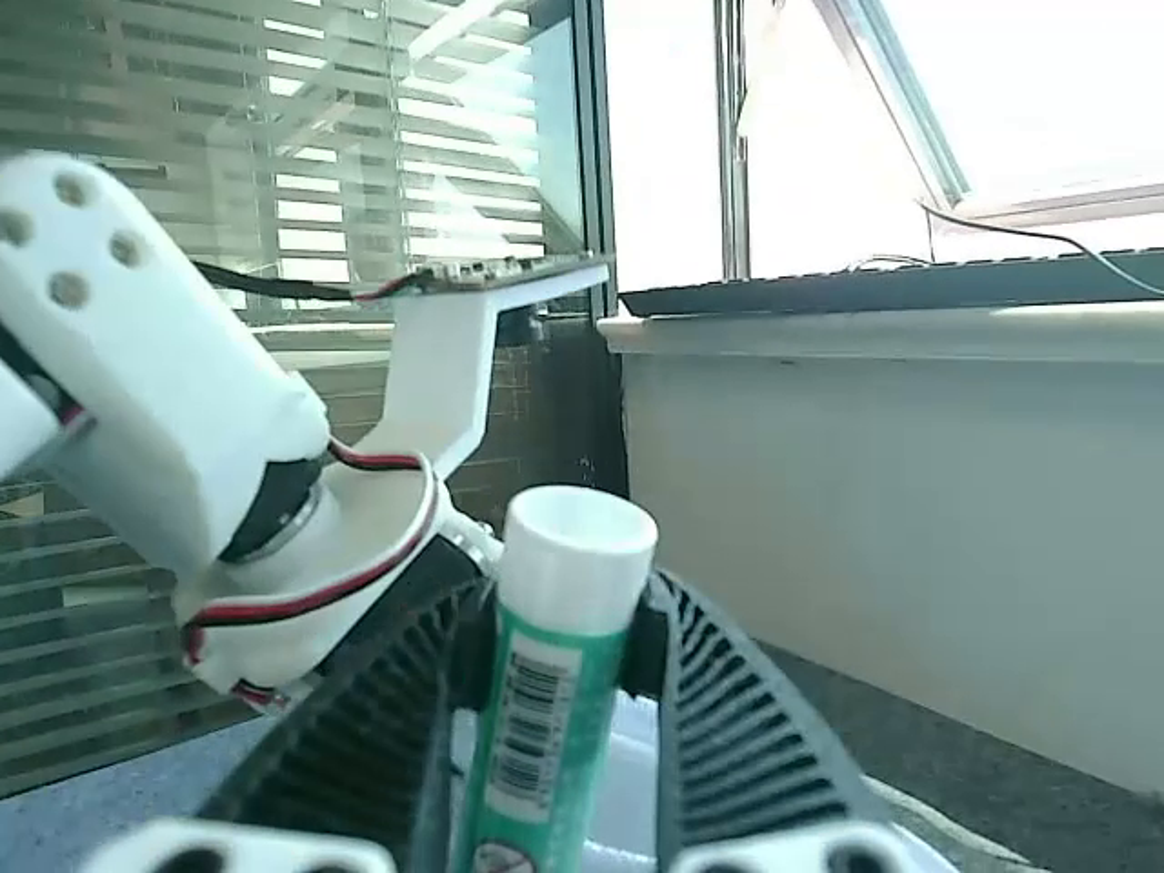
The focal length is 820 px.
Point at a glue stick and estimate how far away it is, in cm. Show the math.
Position in the image: (579, 544)
Edges: (493, 676), (615, 695)
Size in pixels = sqrt((615 - 493)**2 + (695 - 676)**2) = 123 px
Physical size ~ 1.8 cm
Distance from the camera = focal length * physical size / size in pixels = 820 * 1.8 / 123 = 12.0 cm
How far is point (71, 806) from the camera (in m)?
0.499
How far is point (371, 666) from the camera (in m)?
0.102
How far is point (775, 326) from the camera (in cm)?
54.6
